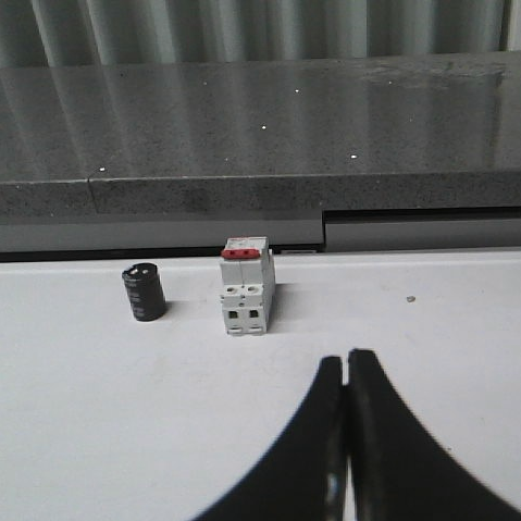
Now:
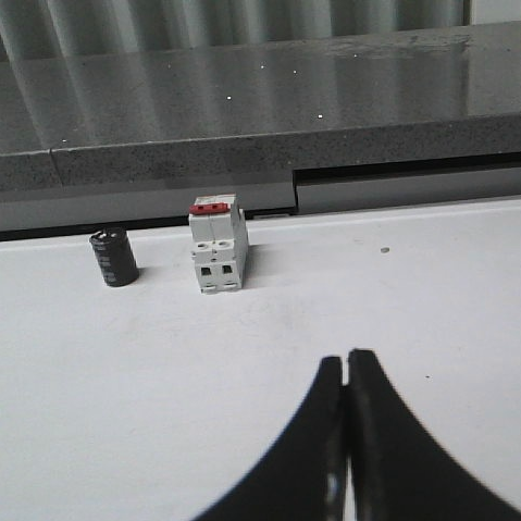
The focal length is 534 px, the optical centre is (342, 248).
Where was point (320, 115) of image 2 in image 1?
[353, 156]
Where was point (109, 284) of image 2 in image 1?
[137, 318]
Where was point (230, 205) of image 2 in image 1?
[260, 250]
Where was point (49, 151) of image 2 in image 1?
[87, 180]
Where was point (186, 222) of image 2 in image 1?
[216, 256]
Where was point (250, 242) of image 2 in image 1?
[277, 280]
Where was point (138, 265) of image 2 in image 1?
[166, 299]
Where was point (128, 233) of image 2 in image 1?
[159, 265]
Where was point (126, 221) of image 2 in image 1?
[158, 248]
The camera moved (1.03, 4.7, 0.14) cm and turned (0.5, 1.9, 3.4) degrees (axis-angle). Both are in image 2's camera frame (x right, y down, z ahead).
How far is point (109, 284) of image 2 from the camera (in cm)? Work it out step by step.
Same point in image 1: (137, 318)
Lens distortion: small
With the camera's turn undone = (137, 318) rotated by (-0.5, -1.9, -3.4) degrees = (121, 336)
Disparity in y = 336 - 284 = 52 px
Pixels from centre = 336 - 248 = 88 px
Depth = (focal length * move down - pixels from centre * move ahead) / disparity = (534 * 4.7 - 88 * 0.14) / 52 = (2509.8 - 12.32) / 52 = 2497.48 / 52 = 48.0 cm
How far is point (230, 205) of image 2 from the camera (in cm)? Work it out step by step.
Same point in image 1: (260, 250)
Lens distortion: small
With the camera's turn undone = (260, 250) rotated by (-0.5, -1.9, -3.4) degrees = (242, 260)
Disparity in y = 260 - 205 = 55 px
Pixels from centre = 260 - 248 = 12 px
Depth = (focal length * move down - pixels from centre * move ahead) / disparity = (534 * 4.7 - 12 * 0.14) / 55 = (2509.8 - 1.68) / 55 = 2508.12 / 55 = 45.6 cm
